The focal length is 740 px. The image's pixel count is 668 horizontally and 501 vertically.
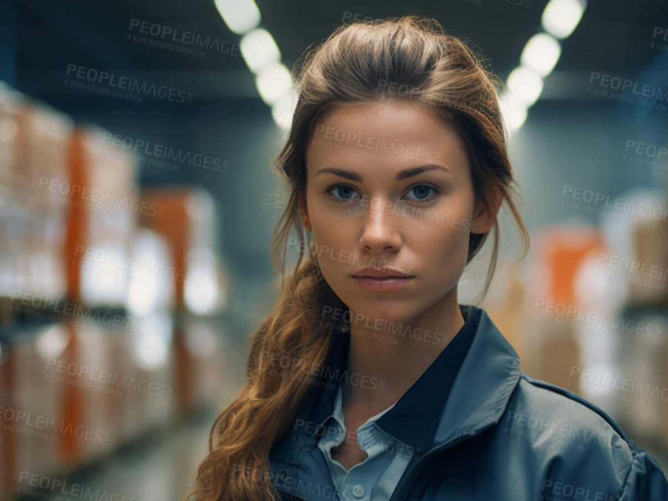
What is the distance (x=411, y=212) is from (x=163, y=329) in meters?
8.25

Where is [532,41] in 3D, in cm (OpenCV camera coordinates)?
(289, -303, 1053)

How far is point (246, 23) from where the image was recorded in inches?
400

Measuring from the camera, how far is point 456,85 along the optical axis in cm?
130

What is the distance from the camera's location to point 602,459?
117cm

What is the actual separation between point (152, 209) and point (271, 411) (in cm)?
864

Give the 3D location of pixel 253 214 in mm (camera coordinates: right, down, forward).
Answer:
(-1599, -723, 14995)

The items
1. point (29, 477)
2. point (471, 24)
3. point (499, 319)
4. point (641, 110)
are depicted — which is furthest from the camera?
point (641, 110)

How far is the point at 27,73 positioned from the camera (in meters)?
13.8

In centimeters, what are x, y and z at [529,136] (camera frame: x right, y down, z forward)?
(399, -233, 1484)

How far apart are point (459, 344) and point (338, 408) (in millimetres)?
272

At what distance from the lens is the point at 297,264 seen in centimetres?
169

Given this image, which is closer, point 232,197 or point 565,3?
point 565,3

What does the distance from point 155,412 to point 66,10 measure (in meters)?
5.85

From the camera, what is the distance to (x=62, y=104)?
1439cm

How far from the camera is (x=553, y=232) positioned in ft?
44.4

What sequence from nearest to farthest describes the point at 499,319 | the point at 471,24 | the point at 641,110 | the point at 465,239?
the point at 465,239
the point at 499,319
the point at 471,24
the point at 641,110

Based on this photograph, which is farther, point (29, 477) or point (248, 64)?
point (248, 64)

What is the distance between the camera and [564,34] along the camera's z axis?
1028cm

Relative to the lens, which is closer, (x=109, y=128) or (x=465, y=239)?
(x=465, y=239)

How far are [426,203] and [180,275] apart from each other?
29.0ft

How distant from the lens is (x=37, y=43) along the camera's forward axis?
1227 cm

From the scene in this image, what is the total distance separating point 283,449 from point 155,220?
340 inches
